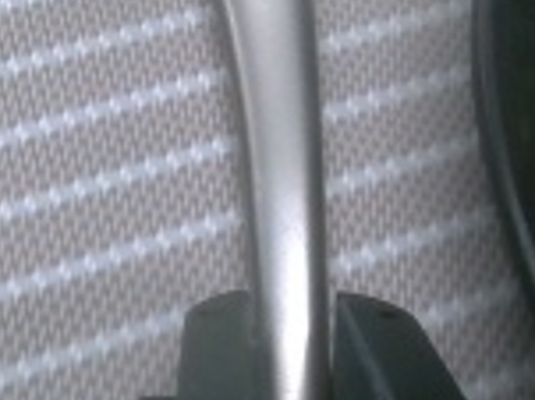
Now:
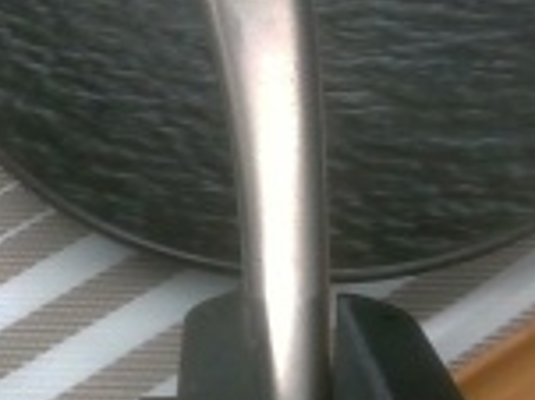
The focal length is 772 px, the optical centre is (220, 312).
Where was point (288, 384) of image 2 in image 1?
moved
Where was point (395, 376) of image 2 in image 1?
on the gripper
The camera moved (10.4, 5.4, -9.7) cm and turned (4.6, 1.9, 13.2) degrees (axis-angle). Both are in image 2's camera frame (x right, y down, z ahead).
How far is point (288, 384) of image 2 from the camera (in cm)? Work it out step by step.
In image 1: it moved, so can't triangulate
Depth by eye ≈ 9.4 cm
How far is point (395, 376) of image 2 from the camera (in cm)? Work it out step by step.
In image 1: it moves with the camera, so can't triangulate
Depth by eye ≈ 8.1 cm
